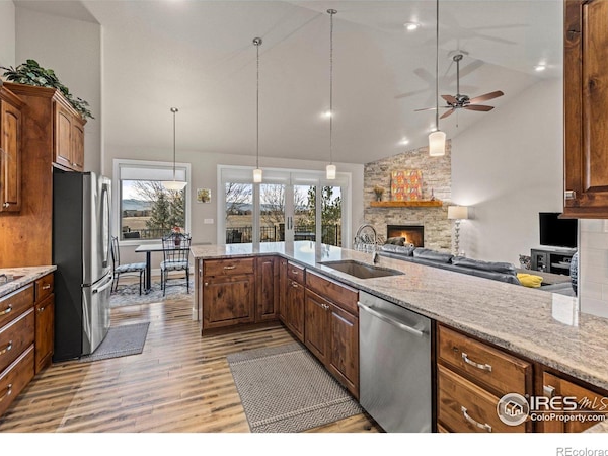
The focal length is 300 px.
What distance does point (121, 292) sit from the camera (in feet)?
15.6

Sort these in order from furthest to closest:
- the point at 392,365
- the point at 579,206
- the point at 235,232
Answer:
1. the point at 235,232
2. the point at 392,365
3. the point at 579,206

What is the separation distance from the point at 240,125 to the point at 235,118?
26 cm

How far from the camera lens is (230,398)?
2.14m

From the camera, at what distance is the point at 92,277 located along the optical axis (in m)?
2.68

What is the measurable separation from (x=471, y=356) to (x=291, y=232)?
6525 mm

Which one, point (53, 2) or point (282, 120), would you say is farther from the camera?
point (282, 120)

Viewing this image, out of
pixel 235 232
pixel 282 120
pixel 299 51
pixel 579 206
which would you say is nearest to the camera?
pixel 579 206

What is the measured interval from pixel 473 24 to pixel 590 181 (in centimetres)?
267

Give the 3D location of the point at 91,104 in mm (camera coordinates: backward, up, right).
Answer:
(-3352, 1398, -2412)

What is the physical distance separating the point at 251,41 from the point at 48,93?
2171 mm

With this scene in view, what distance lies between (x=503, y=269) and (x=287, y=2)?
3.44m

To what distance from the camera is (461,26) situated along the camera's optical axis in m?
3.02

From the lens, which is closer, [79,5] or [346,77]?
[79,5]

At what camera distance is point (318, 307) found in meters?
2.48

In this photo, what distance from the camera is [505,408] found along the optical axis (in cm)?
113

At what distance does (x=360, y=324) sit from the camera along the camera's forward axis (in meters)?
1.93

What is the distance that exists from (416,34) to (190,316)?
4.26 m

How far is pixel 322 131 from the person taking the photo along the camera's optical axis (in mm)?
6152

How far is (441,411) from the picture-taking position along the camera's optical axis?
54.5 inches

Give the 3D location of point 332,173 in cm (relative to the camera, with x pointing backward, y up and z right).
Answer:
(-360, 65, 34)

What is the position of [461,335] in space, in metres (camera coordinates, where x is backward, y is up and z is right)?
(-1.29, -0.46, 0.67)

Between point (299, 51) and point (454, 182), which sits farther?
point (454, 182)
